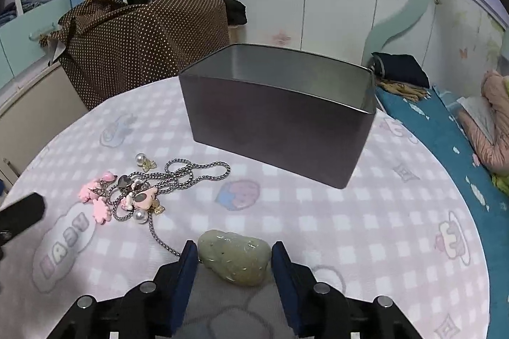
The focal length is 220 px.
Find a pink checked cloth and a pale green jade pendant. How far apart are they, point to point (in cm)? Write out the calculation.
Pink checked cloth: pixel (394, 216), depth ≈ 13.3 cm
Pale green jade pendant: pixel (234, 261), depth ≈ 11.7 cm
Difference across the image ≈ 12.3 cm
Depth difference = 13.3 - 11.7 = 1.6 cm
Straight-line distance = √(difference across the image² + depth difference²) = √(12.3² + 1.6²) = 12.4 cm
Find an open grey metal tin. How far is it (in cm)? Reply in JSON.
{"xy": [280, 121], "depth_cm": 13.7}
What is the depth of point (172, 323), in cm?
6.4
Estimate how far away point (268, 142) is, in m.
0.157
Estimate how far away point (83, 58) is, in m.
0.531
